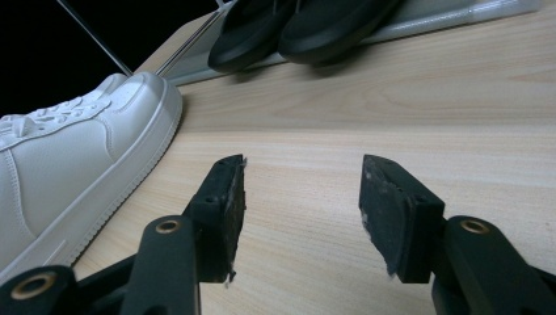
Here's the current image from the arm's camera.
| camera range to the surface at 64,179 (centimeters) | 23 |
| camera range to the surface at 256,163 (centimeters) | 21 |
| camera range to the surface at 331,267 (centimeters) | 14 |
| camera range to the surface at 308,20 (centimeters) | 24 |
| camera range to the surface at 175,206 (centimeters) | 23 |
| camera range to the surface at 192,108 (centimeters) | 34 |
